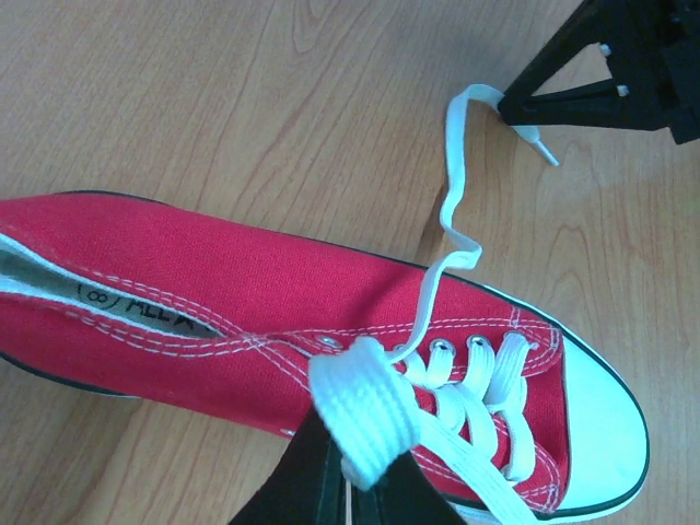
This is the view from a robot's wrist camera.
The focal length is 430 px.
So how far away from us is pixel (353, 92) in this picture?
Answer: 8.7 inches
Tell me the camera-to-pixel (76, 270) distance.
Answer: 4.3 inches
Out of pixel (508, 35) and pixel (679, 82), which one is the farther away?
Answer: pixel (508, 35)
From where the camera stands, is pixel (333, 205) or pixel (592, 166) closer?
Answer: pixel (333, 205)
